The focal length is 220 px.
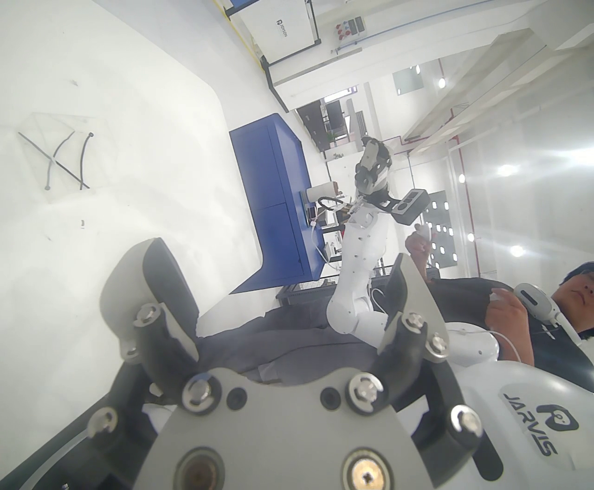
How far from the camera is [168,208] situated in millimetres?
424

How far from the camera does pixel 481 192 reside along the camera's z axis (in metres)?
5.526

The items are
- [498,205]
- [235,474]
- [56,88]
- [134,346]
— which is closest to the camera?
[235,474]

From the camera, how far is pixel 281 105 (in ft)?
15.977

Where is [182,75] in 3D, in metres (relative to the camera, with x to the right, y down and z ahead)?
(-0.274, -0.432, 0.543)

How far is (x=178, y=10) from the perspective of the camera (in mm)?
1826

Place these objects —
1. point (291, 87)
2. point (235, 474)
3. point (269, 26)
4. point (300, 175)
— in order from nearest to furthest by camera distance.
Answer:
point (235, 474) → point (300, 175) → point (269, 26) → point (291, 87)

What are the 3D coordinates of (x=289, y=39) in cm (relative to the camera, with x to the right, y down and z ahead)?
(1.6, -354.5, 364.9)

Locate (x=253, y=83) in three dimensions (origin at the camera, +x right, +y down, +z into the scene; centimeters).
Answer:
(-56.4, -254.5, 341.1)

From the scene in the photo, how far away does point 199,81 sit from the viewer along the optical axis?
2.022ft

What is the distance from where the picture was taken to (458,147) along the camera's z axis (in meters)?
5.854

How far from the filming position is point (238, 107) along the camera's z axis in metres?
2.665

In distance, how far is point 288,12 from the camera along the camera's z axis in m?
3.132

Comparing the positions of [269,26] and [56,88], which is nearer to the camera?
[56,88]

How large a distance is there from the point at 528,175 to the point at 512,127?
1125mm

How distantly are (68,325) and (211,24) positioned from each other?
11.448ft

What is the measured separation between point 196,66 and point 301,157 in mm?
1700

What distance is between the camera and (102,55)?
0.338 metres

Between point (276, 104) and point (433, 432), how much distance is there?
5.473 meters

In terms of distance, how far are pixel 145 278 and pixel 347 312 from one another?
1.965ft

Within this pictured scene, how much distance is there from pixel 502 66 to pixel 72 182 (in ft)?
23.425

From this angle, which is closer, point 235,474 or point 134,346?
point 235,474

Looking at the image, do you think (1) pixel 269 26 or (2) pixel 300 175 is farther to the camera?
(1) pixel 269 26
